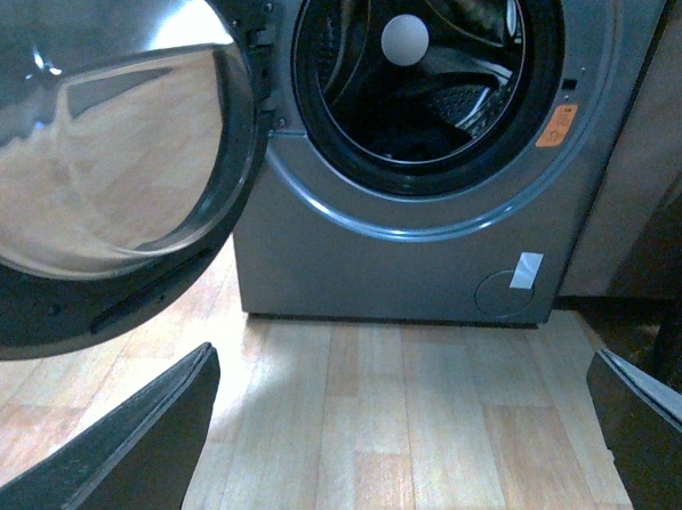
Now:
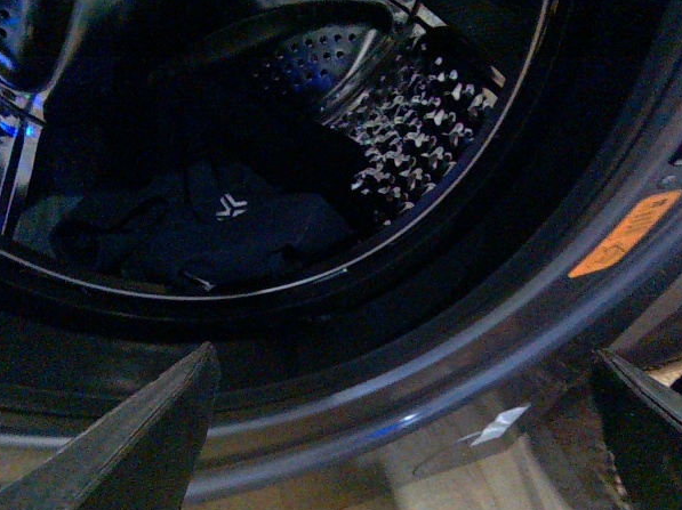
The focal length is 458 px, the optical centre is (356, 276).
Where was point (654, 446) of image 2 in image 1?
on the gripper
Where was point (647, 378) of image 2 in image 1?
on the gripper
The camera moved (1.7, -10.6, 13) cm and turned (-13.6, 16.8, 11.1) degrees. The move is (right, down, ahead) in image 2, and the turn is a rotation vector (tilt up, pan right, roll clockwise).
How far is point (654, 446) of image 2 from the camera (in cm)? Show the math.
In image 1: it moves with the camera, so can't triangulate
Depth by eye ≈ 8.0 cm
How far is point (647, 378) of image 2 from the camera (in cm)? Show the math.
In image 1: it moves with the camera, so can't triangulate
Depth by eye ≈ 8.6 cm
